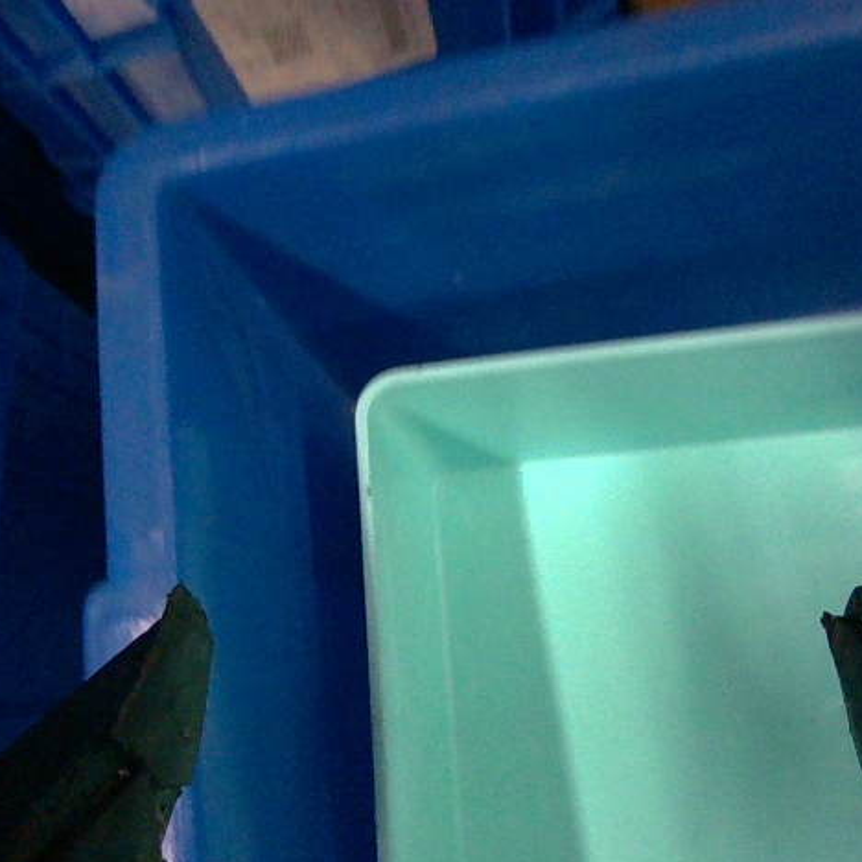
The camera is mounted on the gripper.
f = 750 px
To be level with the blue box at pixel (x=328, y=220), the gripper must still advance 13.5 centimeters.
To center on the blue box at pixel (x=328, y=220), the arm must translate left.
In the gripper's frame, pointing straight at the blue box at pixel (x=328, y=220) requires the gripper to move up.
